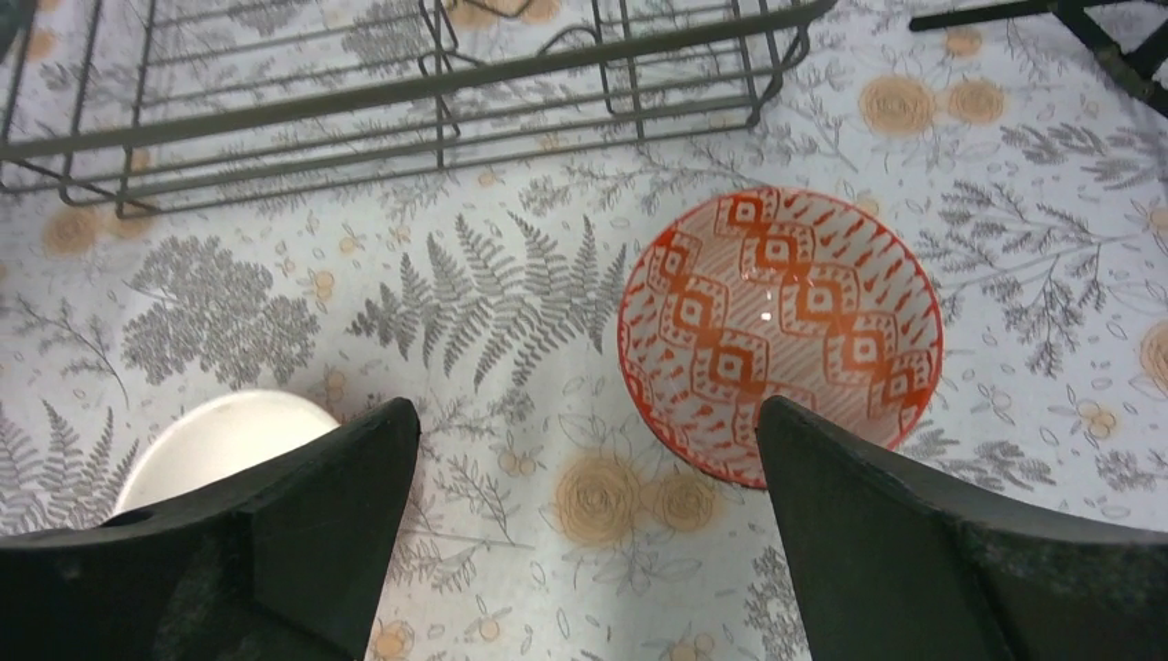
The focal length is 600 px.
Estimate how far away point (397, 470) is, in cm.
13.4
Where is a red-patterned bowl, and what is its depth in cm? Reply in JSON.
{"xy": [780, 302], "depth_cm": 27.0}
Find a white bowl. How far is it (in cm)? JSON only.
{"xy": [249, 426], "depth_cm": 27.4}
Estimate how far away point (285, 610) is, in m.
0.086
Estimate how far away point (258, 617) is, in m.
0.079
